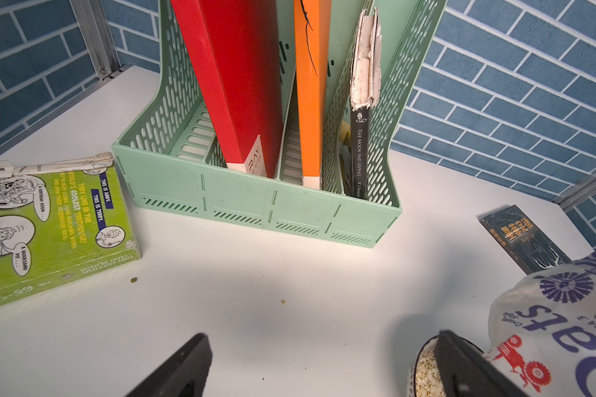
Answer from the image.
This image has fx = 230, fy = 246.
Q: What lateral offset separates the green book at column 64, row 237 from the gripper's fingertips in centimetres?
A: left by 24.8cm
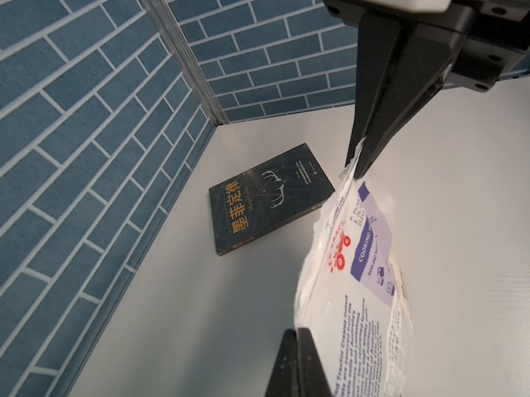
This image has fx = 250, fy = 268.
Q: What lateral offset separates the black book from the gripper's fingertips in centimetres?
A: left by 2.7cm
